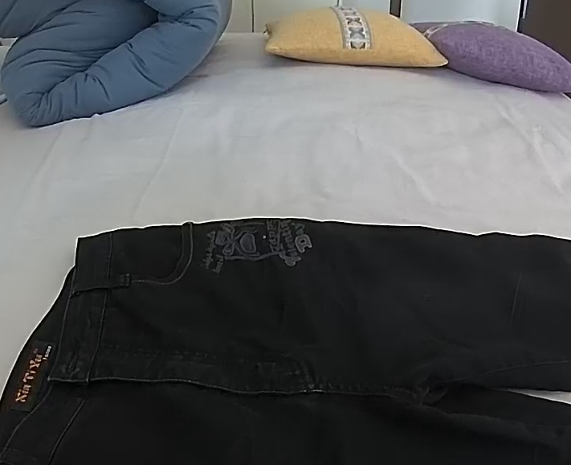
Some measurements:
- Which of the surface at (50,13) and the surface at (421,43) is at the front, depth-wise?
= surface at (50,13)
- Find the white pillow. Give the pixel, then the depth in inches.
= No white pillow visible.
- Can you measure the surface at (108,303) to the bed at (321,149)? (Unit: inches) Just the number.
= 15.3
